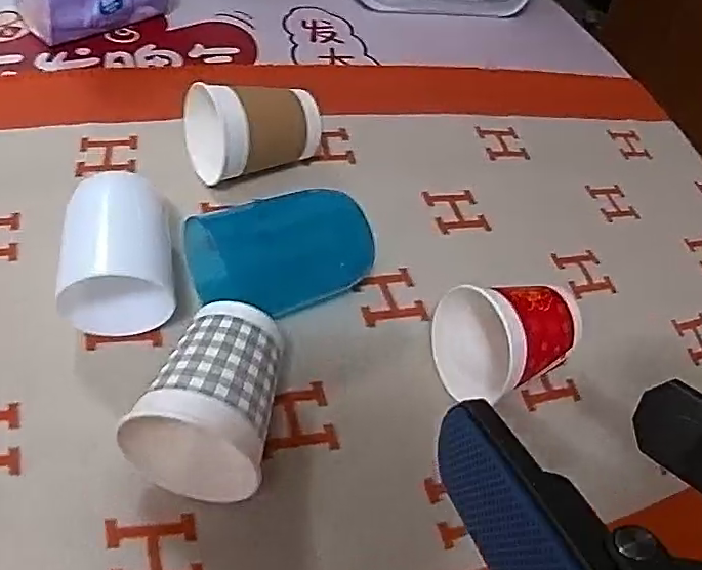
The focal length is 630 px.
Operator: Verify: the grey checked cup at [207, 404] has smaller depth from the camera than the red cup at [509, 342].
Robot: yes
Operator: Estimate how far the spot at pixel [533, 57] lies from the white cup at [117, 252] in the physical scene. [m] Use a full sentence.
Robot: The distance of the white cup at [117, 252] from the spot at pixel [533, 57] is about 0.553 metres.
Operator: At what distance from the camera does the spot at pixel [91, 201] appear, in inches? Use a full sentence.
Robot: Measured from the camera, the spot at pixel [91, 201] is 13.4 inches away.
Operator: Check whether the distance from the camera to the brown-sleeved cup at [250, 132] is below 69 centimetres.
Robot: yes
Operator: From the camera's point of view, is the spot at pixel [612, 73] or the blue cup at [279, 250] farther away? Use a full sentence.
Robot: Seen from the camera, of the blue cup at [279, 250] and the spot at pixel [612, 73] the further one is the spot at pixel [612, 73].
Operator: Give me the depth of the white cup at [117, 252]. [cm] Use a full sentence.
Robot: The z-distance from the camera to the white cup at [117, 252] is 31.7 centimetres.
